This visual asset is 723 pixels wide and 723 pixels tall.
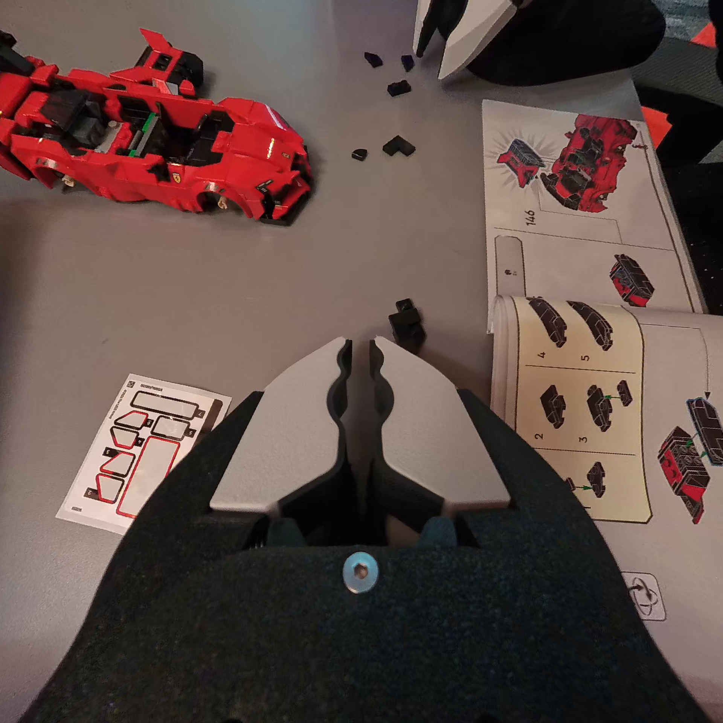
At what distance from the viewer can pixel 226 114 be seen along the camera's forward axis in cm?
17.9

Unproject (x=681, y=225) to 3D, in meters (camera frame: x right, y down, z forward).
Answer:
(0.212, -0.090, 0.201)

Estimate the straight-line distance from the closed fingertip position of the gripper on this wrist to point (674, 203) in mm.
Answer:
245

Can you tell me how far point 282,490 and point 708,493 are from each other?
18.8cm

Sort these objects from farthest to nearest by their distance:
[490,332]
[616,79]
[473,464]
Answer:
[616,79], [490,332], [473,464]

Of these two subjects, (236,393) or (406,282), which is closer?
(236,393)

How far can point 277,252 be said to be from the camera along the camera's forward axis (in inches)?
7.06

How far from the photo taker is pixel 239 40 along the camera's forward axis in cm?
23.9

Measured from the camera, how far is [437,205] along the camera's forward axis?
0.646 feet

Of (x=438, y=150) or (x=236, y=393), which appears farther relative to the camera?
(x=438, y=150)

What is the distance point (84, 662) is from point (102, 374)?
0.471ft

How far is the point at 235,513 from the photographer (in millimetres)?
63

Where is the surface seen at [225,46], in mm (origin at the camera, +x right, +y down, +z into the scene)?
(-106, -245, 236)

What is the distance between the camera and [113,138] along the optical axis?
0.181m

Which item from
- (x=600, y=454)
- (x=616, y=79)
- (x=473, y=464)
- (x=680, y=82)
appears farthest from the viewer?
(x=680, y=82)

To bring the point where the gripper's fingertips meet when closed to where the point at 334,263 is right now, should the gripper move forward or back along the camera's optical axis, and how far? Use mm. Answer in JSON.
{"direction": "forward", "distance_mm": 35}

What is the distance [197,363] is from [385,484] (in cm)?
12.6

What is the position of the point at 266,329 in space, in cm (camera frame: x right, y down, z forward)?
(-5.1, -1.7, 16.3)

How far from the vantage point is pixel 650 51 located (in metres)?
0.252

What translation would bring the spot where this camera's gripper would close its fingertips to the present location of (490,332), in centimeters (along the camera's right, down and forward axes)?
(7.1, -0.7, 2.1)

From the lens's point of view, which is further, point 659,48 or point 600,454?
point 659,48

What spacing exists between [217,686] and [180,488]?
0.038 m

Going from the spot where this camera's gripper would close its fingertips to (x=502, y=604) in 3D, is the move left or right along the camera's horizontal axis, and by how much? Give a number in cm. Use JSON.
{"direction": "right", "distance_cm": 2.2}

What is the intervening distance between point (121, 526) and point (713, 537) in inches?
10.07

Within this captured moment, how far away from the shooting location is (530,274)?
0.592 ft

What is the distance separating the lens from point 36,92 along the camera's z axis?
0.169m
